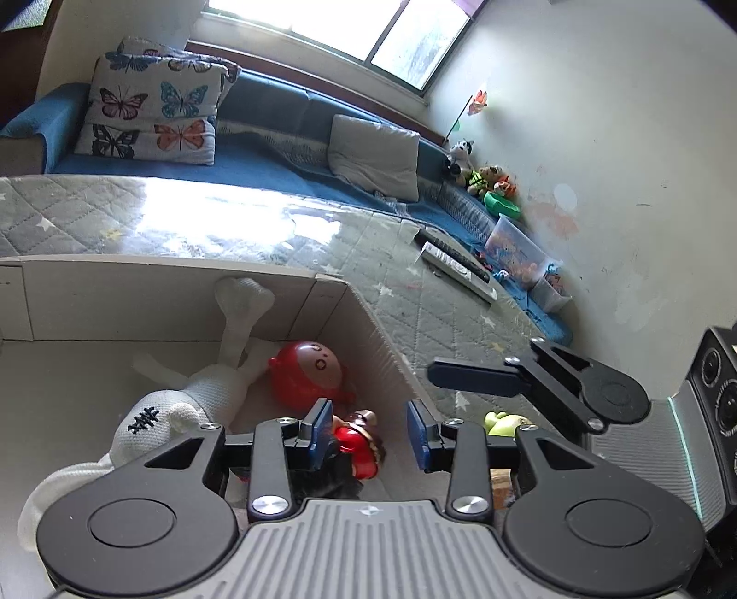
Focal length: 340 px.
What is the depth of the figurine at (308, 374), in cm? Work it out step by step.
Physical size ~ 5.0 cm
Opposite edges: (271, 385), (342, 366)
Apparent size = sqrt((342 - 271)**2 + (385 - 366)**2) = 73 px
Depth = focal length * physical size / apparent size = 340 * 5.0 / 73 = 23.3 cm
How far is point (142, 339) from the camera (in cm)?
21.2
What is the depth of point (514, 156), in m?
2.113
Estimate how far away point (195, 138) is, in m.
1.133
